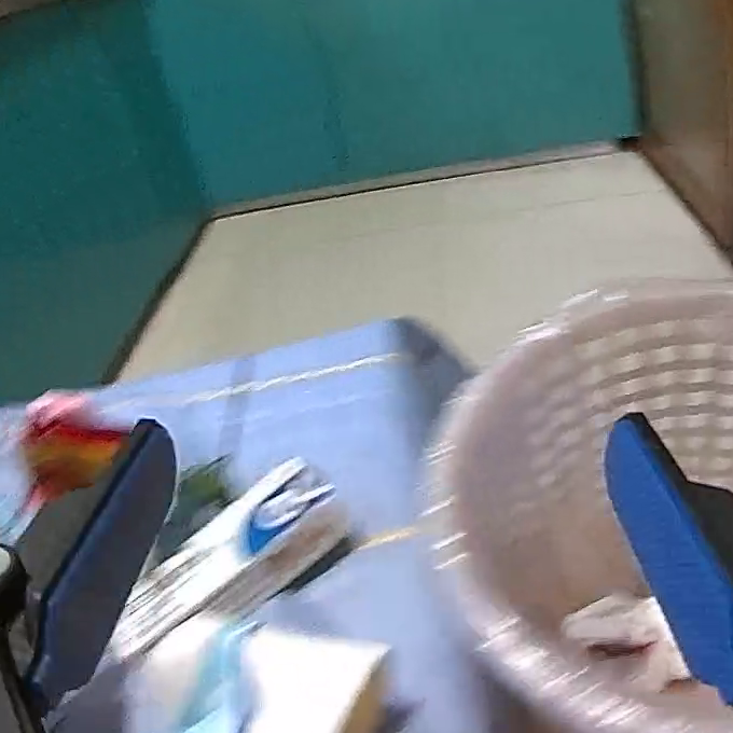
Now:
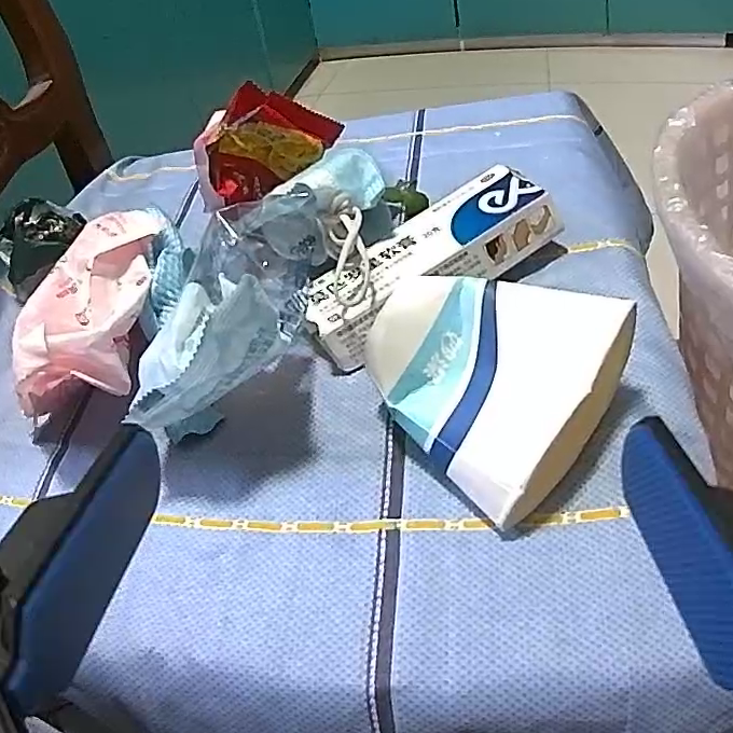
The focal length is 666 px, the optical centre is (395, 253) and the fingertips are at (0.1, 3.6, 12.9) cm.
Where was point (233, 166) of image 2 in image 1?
[45, 472]
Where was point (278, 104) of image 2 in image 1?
[74, 419]
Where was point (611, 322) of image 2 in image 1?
[357, 676]
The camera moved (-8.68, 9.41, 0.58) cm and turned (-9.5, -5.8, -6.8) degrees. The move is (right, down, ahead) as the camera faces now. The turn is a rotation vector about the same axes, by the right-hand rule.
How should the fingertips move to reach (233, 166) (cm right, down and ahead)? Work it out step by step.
Match in image 1: (45, 472)
Lens distortion: too large to triangulate
Depth by eye ~ 35.4 cm
Right of the camera ~ -8.9 cm
Down from the camera ~ -4.7 cm
From the fingertips = (right, down, depth) - fingertips = (-8.9, -4.7, 35.4) - (0.1, 3.6, 12.9) = (-9.0, -8.3, 22.5) cm
If I closed now, would that point be between the fingertips? no
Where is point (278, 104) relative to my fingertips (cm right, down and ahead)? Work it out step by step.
Match in image 1: (74, 419)
Lens distortion: too large to triangulate
Depth by eye ~ 34.0 cm
Right of the camera ~ -6.2 cm
Down from the camera ~ -7.9 cm
From the fingertips = (right, down, depth) - fingertips = (-6.2, -7.9, 34.0) - (0.1, 3.6, 12.9) = (-6.3, -11.5, 21.1) cm
If I closed now, would that point be between the fingertips? no
